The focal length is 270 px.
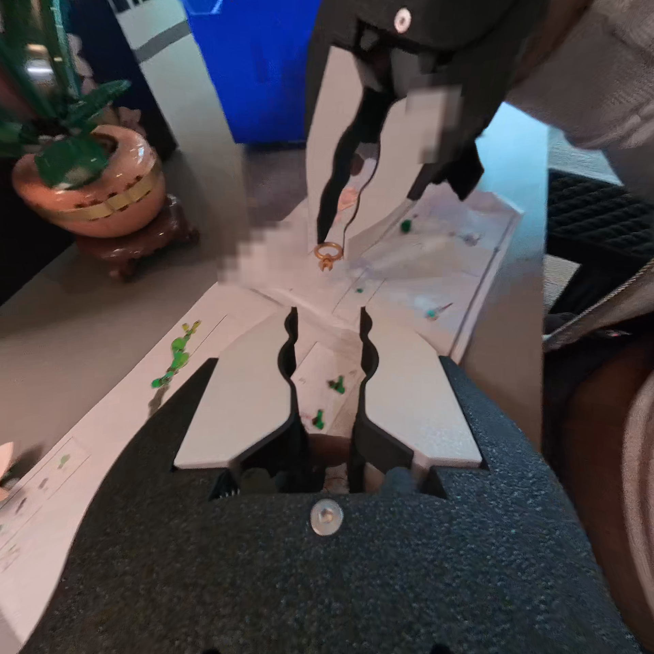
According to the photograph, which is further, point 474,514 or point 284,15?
point 284,15

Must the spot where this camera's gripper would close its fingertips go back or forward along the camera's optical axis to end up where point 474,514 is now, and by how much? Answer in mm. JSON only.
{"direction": "back", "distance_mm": 91}

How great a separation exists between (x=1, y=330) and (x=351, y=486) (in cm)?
26.1

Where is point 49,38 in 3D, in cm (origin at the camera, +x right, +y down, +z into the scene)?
(-15.3, -15.9, 15.1)

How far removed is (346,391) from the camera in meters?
0.17

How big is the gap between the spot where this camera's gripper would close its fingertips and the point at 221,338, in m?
0.09

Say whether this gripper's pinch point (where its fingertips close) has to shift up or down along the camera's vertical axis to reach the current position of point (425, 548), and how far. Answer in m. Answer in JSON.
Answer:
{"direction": "down", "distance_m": 0.046}

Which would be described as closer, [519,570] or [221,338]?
[519,570]

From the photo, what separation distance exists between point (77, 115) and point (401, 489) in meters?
0.23

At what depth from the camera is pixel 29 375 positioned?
0.18 m

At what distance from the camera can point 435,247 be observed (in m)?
0.22

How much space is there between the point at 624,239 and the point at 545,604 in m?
0.38

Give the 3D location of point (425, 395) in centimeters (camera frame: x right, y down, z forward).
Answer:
(2.8, 2.0, 7.9)

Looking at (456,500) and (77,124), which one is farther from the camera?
(77,124)

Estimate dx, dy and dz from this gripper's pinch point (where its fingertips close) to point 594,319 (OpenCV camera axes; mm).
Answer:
(220, 3, 81)

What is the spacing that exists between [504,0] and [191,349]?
21.6cm

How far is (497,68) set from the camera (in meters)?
0.10

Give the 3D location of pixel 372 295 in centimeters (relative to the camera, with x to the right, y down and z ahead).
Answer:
(3.4, -2.3, 20.3)

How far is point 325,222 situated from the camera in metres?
0.17

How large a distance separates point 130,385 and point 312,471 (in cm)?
12.7

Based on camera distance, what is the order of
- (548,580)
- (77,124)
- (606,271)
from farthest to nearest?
(606,271) → (77,124) → (548,580)

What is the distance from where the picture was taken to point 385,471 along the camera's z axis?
74mm

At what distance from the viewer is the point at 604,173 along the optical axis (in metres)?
1.30

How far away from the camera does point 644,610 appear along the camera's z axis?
5.78 inches

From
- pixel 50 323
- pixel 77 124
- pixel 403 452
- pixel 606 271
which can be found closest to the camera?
pixel 403 452

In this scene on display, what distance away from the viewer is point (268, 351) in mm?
97

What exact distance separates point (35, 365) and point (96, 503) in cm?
19.2
